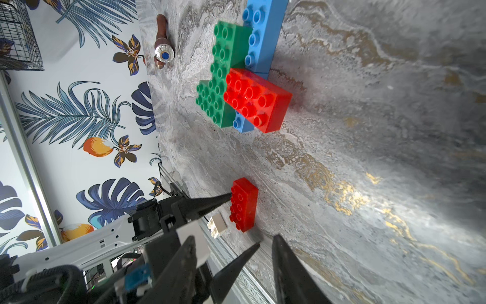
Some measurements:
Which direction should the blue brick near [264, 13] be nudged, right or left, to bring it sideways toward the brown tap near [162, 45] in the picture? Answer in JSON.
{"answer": "left"}
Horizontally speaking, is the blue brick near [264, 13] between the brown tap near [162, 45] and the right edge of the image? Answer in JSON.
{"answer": "yes"}
